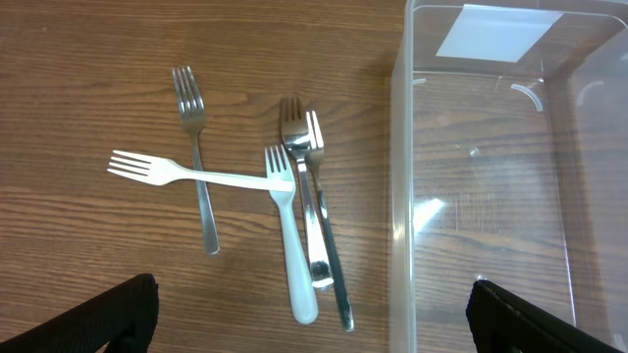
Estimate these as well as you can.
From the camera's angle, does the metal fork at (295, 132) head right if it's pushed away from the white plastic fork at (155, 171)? yes
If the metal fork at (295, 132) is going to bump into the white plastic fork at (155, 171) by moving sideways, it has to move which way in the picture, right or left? left
